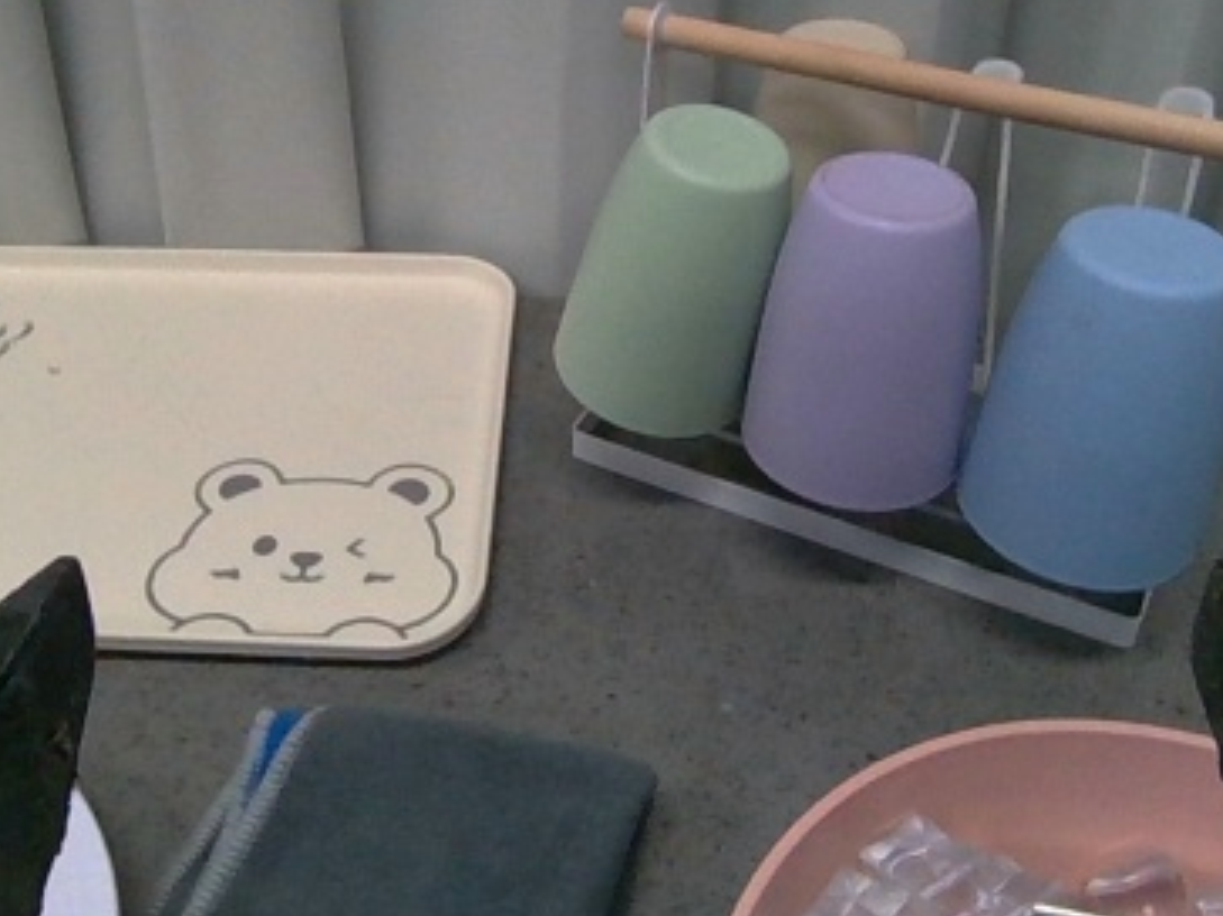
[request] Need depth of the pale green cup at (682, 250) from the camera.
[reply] It's roughly 46.5 cm from the lens.
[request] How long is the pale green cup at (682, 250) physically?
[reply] Approximately 12.4 cm.
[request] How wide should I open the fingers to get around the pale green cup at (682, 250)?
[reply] I'd put it at 6.7 cm.
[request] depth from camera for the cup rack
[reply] I'd say 49.8 cm.
